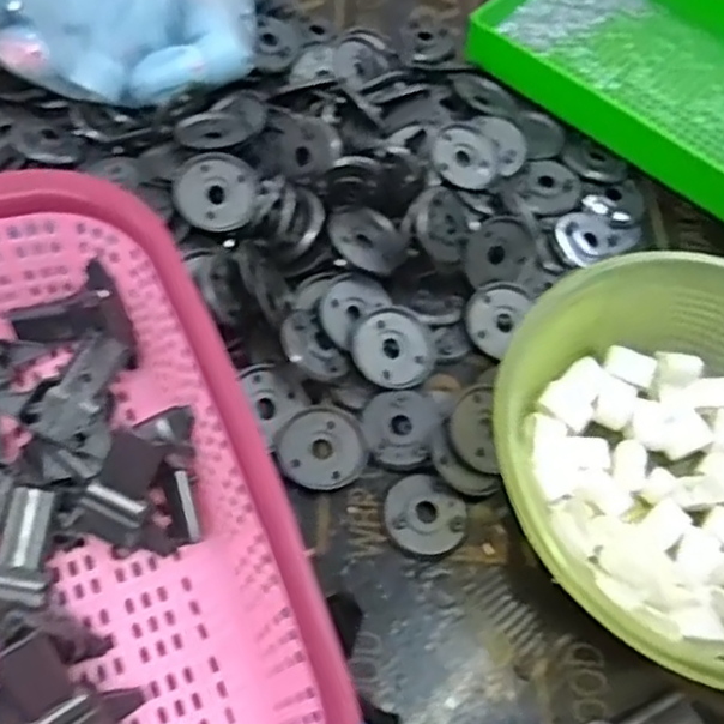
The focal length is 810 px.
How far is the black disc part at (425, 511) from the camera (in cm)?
38.8
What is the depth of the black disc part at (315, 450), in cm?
39.9
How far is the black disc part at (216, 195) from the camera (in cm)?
43.4
